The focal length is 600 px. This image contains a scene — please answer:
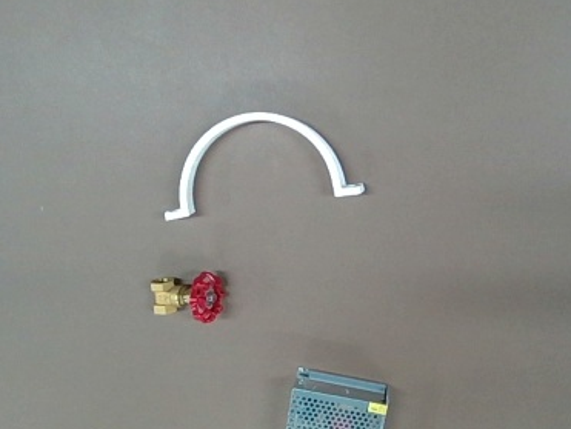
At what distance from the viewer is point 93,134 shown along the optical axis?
2.077ft

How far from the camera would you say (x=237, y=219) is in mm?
621

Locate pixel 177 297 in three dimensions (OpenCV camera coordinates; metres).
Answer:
(-0.109, 0.086, 0.620)

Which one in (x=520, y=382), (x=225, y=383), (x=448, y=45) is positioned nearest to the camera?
(x=448, y=45)

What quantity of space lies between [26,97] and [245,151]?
23.2 centimetres

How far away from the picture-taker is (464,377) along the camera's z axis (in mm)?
606

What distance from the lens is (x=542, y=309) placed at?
0.582 metres

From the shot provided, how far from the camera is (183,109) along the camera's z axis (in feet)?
2.011

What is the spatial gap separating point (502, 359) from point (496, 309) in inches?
2.14

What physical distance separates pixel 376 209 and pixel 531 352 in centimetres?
22.0

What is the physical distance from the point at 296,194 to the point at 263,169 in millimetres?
41

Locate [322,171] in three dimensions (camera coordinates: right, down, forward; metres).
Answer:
(0.038, -0.042, 0.599)

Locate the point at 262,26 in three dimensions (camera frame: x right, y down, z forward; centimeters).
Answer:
(-2.1, -18.0, 58.7)

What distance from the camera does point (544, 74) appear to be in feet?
1.803

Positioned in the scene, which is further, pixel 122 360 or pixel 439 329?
pixel 122 360

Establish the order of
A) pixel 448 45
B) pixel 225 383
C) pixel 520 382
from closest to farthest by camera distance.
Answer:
pixel 448 45
pixel 520 382
pixel 225 383

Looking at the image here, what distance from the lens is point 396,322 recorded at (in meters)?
0.610

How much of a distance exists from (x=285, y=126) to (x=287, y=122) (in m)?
0.023

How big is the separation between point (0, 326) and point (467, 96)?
1.833 ft

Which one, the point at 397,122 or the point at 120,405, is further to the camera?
the point at 120,405

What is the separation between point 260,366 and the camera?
25.30 inches

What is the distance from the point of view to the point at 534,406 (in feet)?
1.963

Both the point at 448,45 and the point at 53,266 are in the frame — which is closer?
the point at 448,45
